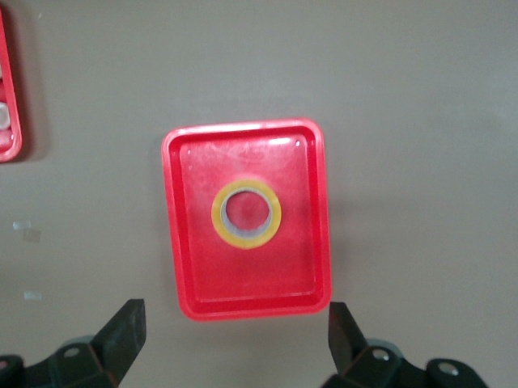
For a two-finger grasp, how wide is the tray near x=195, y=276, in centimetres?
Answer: 26.5 centimetres
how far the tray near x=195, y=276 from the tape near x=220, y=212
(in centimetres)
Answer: 14.2 centimetres
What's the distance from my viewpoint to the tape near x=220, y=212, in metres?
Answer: 0.501 metres
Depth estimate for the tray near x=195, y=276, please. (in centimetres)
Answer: 56.0 centimetres
